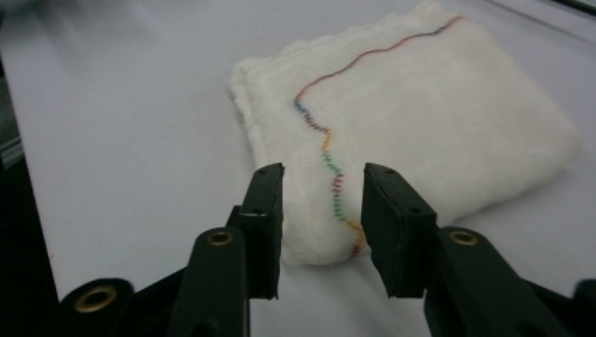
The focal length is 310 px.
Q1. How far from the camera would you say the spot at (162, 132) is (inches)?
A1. Approximately 7.3 inches.

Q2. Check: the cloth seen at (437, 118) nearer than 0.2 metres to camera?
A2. yes

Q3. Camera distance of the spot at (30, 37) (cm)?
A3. I'd estimate 26.3 centimetres.

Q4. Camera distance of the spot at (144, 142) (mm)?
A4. I'd say 182 millimetres.

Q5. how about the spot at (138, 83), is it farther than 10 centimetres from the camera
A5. yes

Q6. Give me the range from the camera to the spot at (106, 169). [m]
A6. Roughly 0.174 metres.

